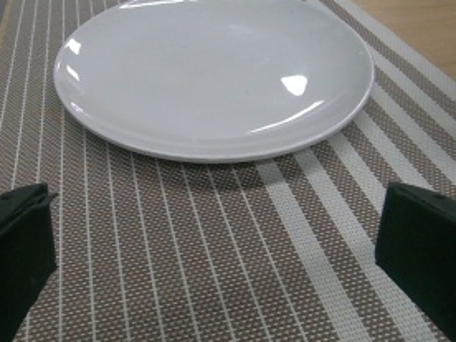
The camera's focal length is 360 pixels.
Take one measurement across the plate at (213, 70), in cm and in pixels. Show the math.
True span ≈ 19.1 cm
Edge pixels: (53, 76), (374, 76)
Span in pixels = 374 − 53 = 321 px
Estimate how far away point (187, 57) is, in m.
0.25
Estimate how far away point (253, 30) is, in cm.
27.4
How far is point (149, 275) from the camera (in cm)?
15.1
